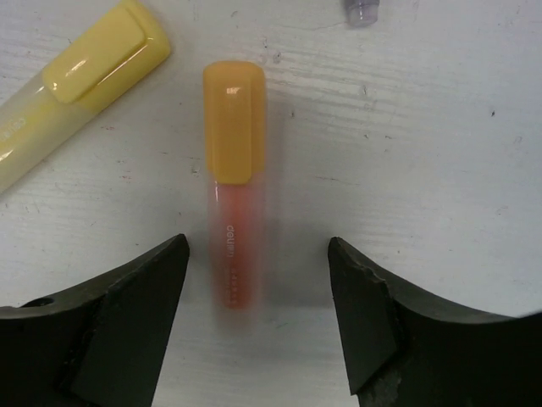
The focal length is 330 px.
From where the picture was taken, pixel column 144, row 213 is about 5.9 in away.
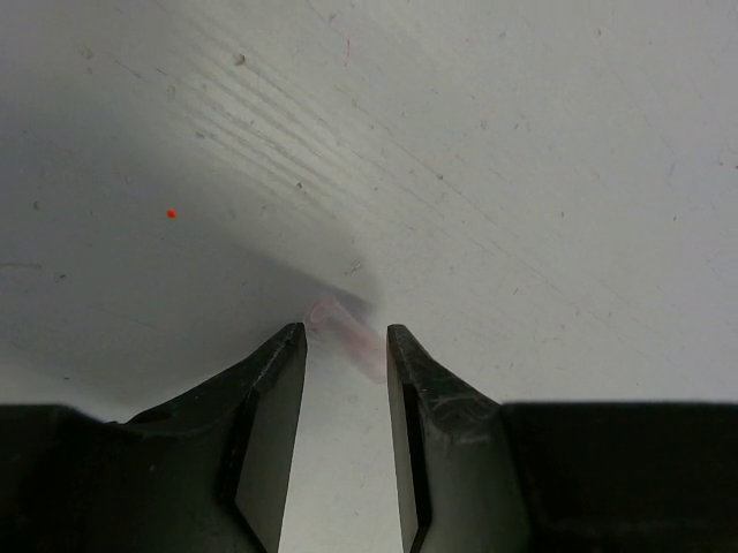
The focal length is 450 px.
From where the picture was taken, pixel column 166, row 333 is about 5.3 in away.
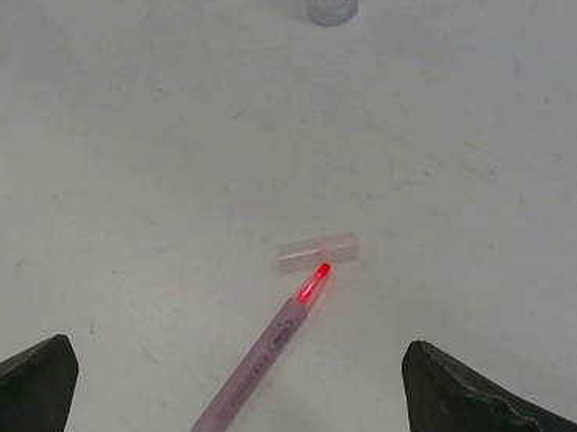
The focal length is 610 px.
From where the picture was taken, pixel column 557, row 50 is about 14.1 in away.
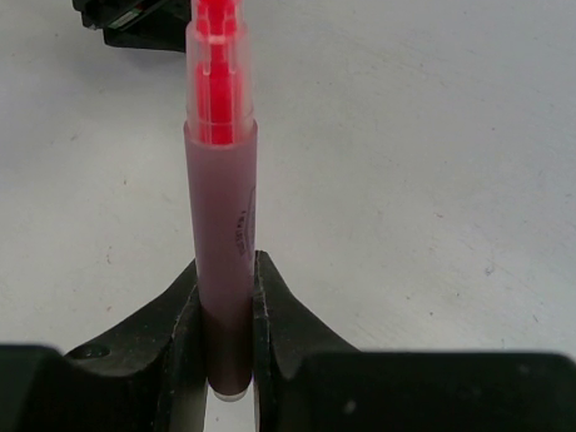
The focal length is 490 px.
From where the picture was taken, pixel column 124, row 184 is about 13.1 in away.
